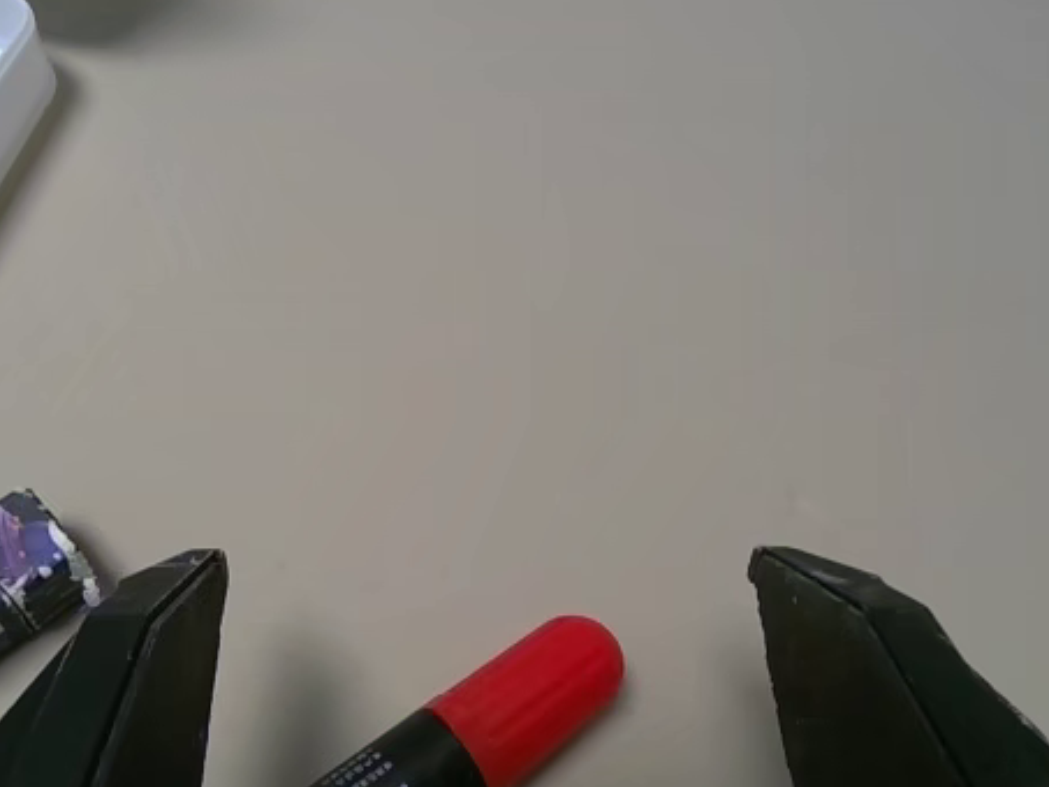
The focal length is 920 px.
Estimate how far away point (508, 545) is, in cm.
16.5
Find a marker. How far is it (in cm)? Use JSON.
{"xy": [475, 739], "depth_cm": 13.4}
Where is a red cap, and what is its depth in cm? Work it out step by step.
Pixel: (543, 690)
Opposite edges: (506, 654), (569, 739)
Apparent size = √((569 − 506)² + (739 − 654)²) = 106 px
Actual size ≈ 1.6 cm
Distance from the camera = focal length × actual size ÷ apparent size = 920 × 1.6 ÷ 106 = 13.9 cm
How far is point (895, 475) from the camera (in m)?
0.182
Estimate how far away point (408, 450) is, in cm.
17.2
